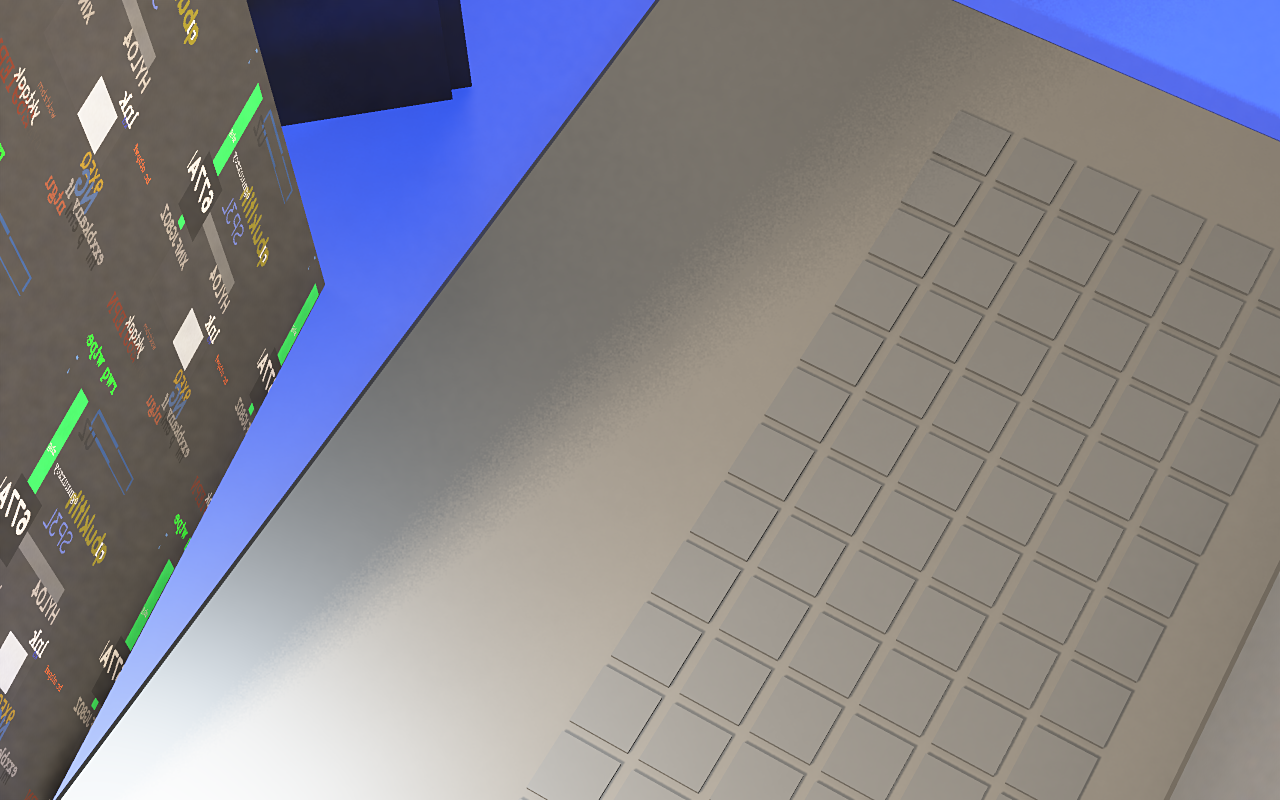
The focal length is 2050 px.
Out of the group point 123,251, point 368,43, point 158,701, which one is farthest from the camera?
point 368,43

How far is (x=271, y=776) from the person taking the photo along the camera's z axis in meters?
0.479

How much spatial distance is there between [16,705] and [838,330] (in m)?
0.223

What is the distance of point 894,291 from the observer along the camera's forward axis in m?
0.540

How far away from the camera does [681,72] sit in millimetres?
578

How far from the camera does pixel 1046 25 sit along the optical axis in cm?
59.9

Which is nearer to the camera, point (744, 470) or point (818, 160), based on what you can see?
point (744, 470)

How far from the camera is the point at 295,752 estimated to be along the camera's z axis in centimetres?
48.2

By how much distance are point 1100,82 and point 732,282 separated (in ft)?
0.403

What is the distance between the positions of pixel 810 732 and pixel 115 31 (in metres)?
0.222

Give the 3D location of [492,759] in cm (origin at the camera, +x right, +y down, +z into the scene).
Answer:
(-3.4, 8.4, 48.0)

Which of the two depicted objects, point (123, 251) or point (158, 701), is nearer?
point (123, 251)

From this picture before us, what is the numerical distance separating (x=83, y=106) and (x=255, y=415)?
5.97 inches

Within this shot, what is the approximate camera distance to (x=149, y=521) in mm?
493

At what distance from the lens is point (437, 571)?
0.504 meters

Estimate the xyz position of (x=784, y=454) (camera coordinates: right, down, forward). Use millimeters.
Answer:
(36, 14, 517)

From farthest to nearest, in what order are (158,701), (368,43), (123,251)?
(368,43) > (158,701) > (123,251)

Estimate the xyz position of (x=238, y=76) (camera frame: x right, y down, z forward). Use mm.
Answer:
(-91, -73, 464)

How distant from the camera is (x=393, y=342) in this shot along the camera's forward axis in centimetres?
55.0

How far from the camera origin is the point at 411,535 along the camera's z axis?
50.9 cm

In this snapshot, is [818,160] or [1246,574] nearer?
[1246,574]

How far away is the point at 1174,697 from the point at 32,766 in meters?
0.266

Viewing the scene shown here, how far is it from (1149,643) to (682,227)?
0.538 ft
